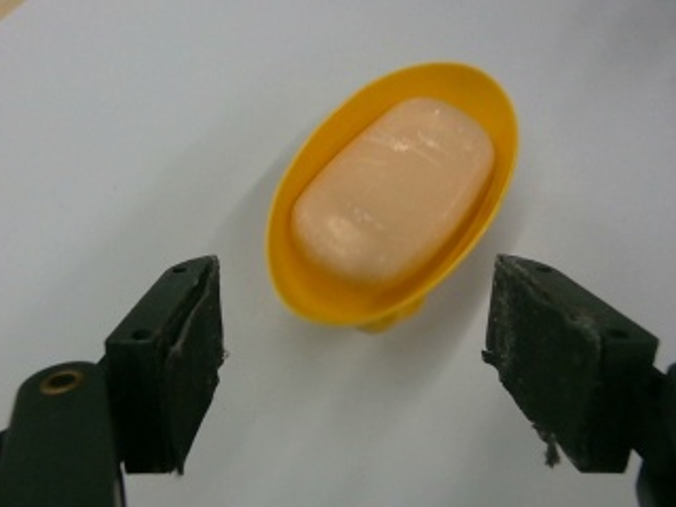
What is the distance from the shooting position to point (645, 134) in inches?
10.19

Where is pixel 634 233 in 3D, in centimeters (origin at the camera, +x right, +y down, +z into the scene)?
(14.8, -1.0, 23.4)

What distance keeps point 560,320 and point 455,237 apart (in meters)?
0.12

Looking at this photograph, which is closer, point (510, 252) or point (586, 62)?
point (510, 252)

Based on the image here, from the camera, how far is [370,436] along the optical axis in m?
0.19

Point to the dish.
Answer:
(499, 119)

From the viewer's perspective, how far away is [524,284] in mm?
87

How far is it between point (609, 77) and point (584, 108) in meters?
0.03

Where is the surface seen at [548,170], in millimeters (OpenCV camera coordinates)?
(112, -44, 249)

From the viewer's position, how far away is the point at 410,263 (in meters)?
0.19

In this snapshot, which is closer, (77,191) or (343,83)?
(77,191)

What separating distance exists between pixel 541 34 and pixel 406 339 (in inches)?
8.48

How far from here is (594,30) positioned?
11.49 inches

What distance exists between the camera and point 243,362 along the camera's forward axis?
0.20 metres

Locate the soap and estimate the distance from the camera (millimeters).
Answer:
(393, 184), 198 millimeters

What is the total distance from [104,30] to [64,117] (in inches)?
2.85

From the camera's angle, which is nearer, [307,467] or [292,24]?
[307,467]

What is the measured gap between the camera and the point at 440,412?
0.648 ft

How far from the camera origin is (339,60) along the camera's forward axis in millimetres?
280
